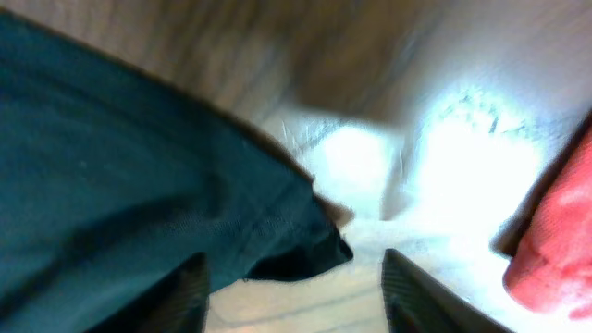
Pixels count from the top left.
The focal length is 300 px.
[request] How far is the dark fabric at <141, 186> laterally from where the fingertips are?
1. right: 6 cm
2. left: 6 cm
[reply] 2
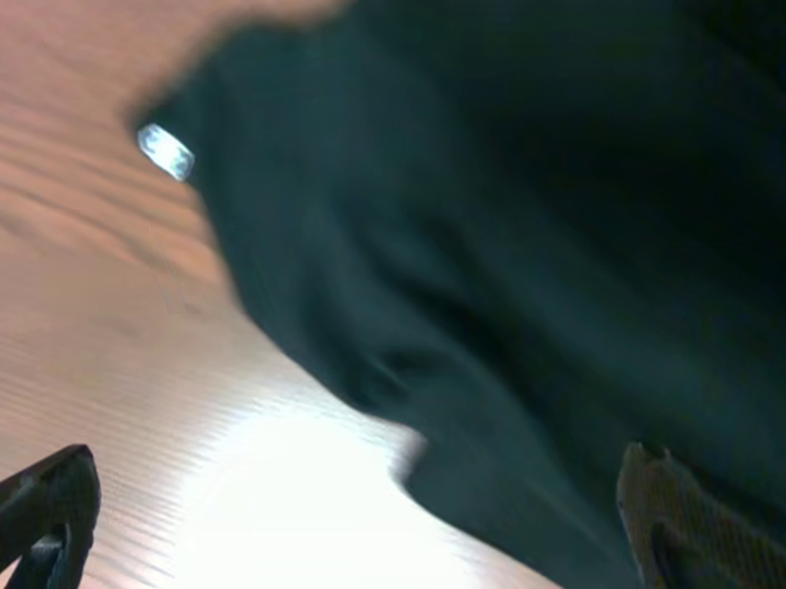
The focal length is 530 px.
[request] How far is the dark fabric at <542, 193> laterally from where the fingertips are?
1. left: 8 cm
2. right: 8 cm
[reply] 2
